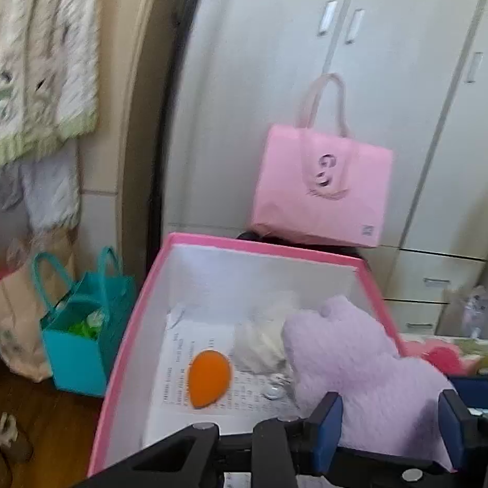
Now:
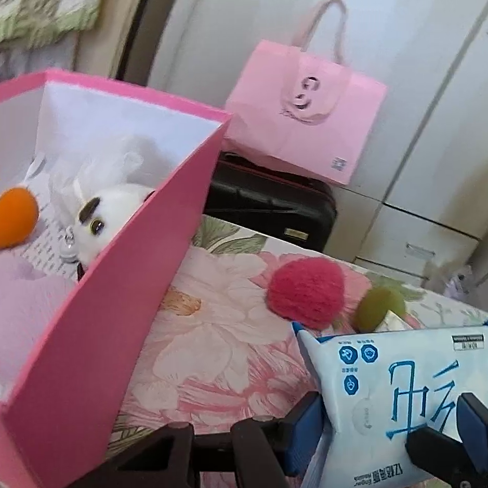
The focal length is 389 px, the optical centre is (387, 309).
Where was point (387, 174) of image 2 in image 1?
[400, 223]
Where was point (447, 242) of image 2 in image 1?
[459, 270]
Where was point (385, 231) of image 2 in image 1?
[405, 271]
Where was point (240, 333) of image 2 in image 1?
hidden
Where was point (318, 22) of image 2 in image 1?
[319, 99]
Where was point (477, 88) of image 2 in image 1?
[464, 132]
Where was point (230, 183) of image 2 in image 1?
hidden
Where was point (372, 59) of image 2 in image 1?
[372, 125]
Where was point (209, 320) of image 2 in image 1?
hidden
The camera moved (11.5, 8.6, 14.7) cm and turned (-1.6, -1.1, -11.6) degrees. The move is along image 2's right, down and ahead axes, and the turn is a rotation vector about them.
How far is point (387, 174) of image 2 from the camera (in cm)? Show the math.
Same point in image 1: (400, 223)
Lens distortion: too large to triangulate
Depth by eye ≈ 98.2 cm
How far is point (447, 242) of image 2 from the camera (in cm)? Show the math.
Same point in image 1: (459, 270)
Lens distortion: small
With the camera's turn undone = (459, 270) rotated by (1.6, 1.1, 11.6) degrees = (474, 275)
Shift in y = 275 - 242 = 33 px
Pixels from centre = 275 - 309 = -34 px
Depth = (focal length · move down - pixels from centre · move ahead) / shift = (389 · 8.6 - (-34) · 14.7) / 33 = (3345.4 - (-499.8)) / 33 = 3845.2 / 33 = 116.5 cm
